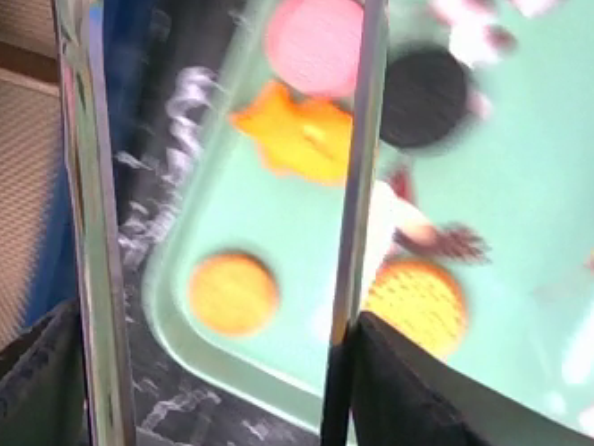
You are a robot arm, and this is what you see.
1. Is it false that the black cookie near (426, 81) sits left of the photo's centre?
yes
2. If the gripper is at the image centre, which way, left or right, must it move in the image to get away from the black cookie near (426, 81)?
left
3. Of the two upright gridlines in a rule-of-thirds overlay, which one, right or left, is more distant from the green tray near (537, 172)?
left
